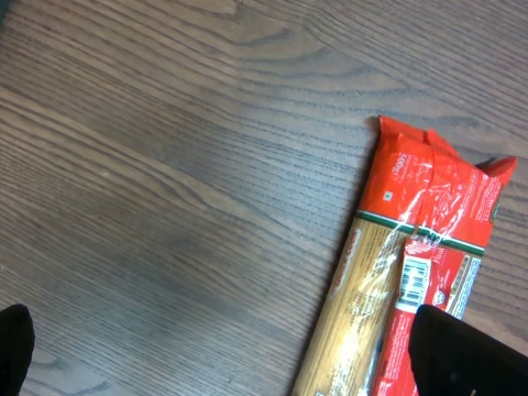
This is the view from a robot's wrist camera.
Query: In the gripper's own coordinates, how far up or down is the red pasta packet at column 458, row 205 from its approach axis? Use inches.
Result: 1.0 inches down.
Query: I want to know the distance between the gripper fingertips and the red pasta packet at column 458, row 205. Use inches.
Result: 7.5 inches.
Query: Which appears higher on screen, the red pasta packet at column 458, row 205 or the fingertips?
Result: The red pasta packet at column 458, row 205.
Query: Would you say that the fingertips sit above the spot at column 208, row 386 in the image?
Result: Yes.
